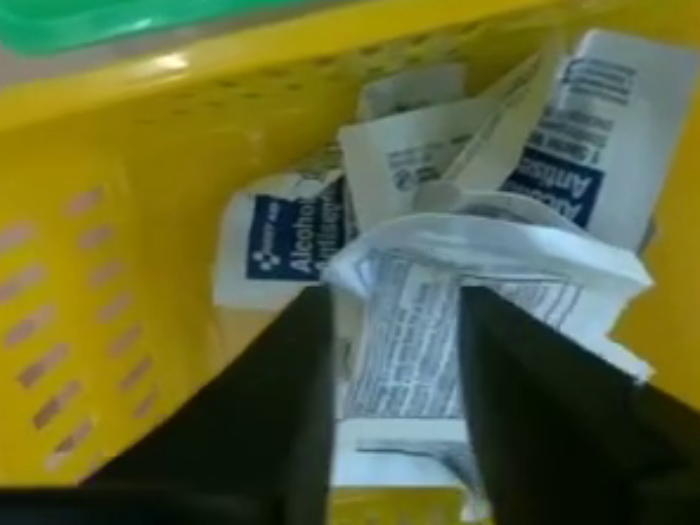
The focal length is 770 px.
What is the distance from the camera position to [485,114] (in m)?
0.135

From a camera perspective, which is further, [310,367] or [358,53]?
[358,53]

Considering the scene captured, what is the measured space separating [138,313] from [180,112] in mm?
43

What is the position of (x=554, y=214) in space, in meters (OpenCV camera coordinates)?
(0.033, -0.008, 0.125)

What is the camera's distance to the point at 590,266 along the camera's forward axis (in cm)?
12.6

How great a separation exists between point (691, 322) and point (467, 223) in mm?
72

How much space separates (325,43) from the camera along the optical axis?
0.100 metres

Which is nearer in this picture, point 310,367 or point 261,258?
point 310,367

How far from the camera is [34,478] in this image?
12.5 cm

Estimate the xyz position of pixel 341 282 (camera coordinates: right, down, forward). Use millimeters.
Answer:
(-1, 3, 129)

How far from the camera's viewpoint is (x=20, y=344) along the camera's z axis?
4.85 inches

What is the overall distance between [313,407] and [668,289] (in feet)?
0.368

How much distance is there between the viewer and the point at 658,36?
146 mm

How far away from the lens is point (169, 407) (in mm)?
165

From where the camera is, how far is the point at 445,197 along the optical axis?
12.7 cm

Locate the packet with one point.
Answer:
(450, 318)

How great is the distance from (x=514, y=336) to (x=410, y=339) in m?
0.045

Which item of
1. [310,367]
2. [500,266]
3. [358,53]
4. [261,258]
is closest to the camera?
[310,367]
